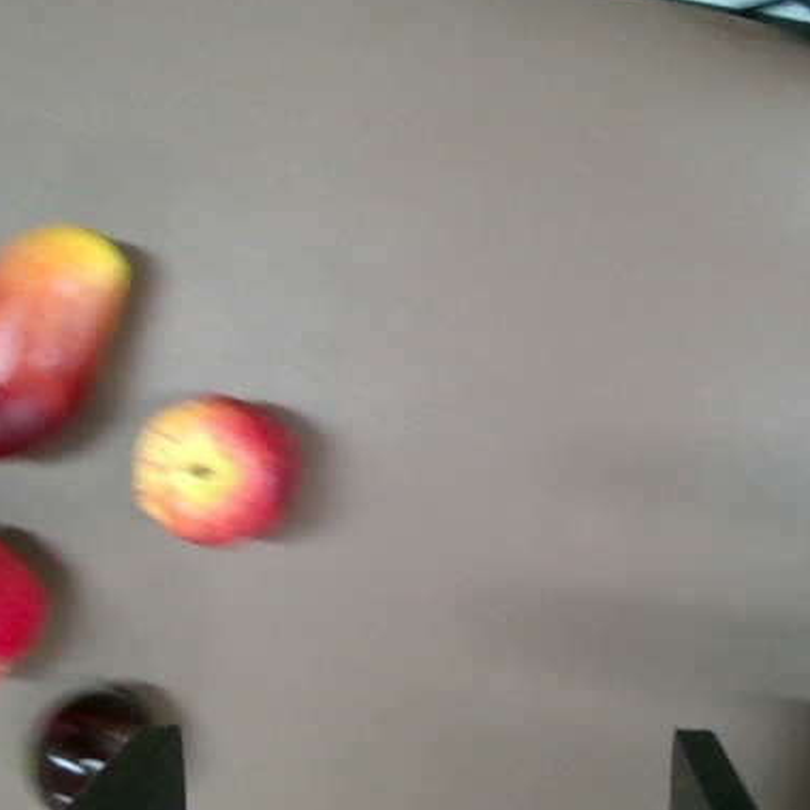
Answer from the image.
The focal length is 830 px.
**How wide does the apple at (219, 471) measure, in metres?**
0.070 m

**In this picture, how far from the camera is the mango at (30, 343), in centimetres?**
37.3 cm

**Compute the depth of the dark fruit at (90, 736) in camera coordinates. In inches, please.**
15.1 in

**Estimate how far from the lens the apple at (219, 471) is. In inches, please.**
14.3 in

